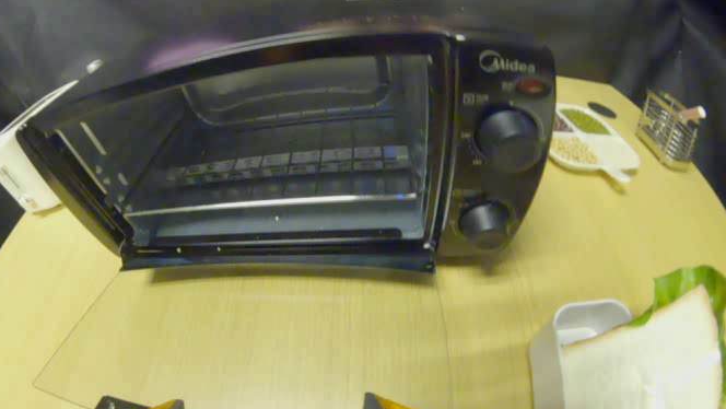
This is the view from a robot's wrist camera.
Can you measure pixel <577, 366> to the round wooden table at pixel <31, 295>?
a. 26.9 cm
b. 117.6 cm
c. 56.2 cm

c

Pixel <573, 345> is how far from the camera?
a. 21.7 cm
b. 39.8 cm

a

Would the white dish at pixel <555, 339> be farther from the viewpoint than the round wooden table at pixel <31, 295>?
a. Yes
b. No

b

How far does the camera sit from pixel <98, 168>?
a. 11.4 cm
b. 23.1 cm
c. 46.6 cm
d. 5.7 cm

b

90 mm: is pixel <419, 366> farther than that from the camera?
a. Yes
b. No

a

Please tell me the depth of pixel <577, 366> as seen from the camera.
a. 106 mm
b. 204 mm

b

